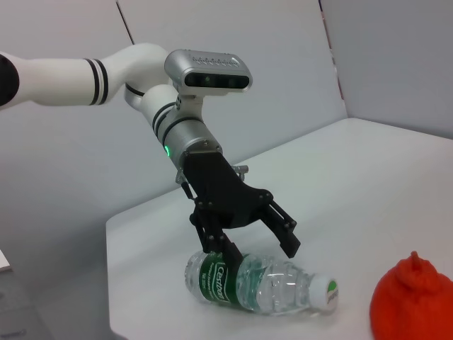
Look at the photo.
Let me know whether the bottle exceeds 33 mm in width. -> Yes
